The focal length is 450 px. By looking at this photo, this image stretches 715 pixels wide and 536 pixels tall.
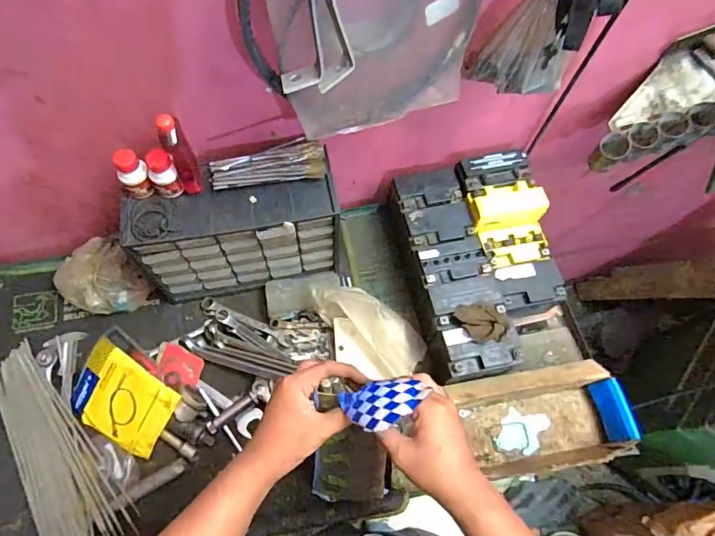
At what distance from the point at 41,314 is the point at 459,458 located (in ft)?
2.329

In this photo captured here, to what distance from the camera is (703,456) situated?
3.396 feet

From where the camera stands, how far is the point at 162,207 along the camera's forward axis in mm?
600

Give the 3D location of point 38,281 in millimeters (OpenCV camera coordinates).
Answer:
(-550, 23, 732)

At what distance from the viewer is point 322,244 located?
68.6cm

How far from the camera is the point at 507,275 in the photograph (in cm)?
72.4

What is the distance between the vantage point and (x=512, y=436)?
0.701 m

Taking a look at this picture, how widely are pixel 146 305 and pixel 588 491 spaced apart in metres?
1.282

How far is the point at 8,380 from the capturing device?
26.30 inches

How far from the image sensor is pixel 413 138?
759 millimetres

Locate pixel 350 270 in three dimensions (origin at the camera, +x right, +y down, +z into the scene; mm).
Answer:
(-14, 5, 798)

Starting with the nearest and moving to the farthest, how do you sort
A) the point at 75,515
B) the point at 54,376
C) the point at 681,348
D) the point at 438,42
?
the point at 438,42, the point at 75,515, the point at 54,376, the point at 681,348

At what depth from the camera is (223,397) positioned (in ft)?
2.264

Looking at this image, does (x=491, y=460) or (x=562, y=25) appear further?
(x=491, y=460)

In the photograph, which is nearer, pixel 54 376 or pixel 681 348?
pixel 54 376

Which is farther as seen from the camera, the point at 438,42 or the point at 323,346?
the point at 323,346

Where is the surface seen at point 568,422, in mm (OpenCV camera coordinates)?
(324, 240, 715)

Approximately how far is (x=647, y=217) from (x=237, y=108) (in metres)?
1.227

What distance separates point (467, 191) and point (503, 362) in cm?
28.2

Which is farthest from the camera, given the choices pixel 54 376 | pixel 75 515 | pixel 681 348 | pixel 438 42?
pixel 681 348

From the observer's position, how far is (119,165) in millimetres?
551

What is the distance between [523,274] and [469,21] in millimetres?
395

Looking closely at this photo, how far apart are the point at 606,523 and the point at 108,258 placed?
1.406m
